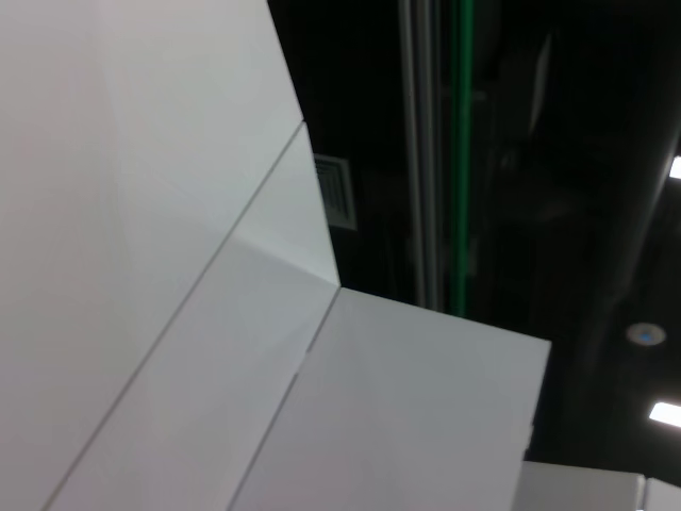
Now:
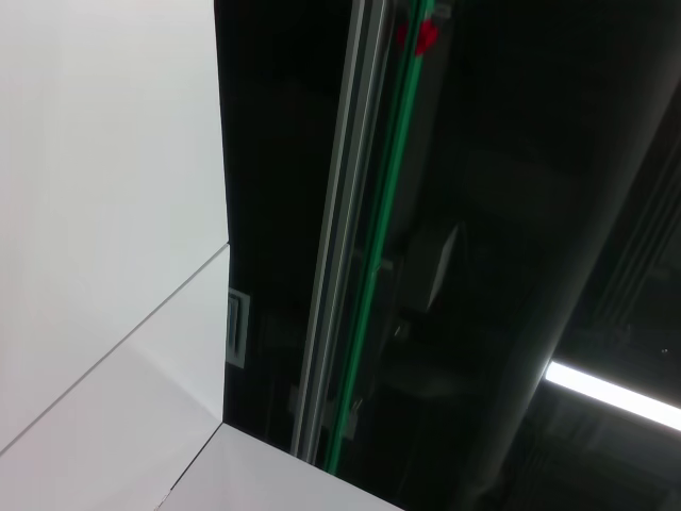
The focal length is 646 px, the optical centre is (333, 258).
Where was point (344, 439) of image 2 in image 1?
[467, 278]
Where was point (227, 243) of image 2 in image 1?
[302, 121]
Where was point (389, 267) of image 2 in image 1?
[483, 98]
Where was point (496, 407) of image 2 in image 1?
[620, 216]
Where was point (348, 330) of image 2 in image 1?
[451, 172]
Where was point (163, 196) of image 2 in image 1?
[226, 92]
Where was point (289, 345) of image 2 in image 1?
[396, 199]
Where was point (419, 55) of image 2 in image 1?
out of view
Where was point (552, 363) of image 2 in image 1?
[676, 159]
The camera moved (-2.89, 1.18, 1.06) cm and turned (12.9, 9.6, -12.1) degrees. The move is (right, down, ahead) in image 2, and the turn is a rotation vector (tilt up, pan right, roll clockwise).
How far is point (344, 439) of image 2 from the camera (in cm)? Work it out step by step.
Same point in image 1: (467, 278)
Lens distortion: small
Corrected for the turn = (467, 278) rotated by (-12.9, -9.6, 12.1) degrees = (337, 442)
Parallax in x = 337 − 344 = -7 px, too small to triangulate
Depth by eye ≈ 298.1 cm
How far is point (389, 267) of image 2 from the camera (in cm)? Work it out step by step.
Same point in image 1: (483, 98)
Lens distortion: small
Corrected for the turn = (483, 98) rotated by (-12.9, -9.6, 12.1) degrees = (384, 270)
Parallax in x = 384 − 389 = -5 px, too small to triangulate
Depth by eye ≈ 235.8 cm
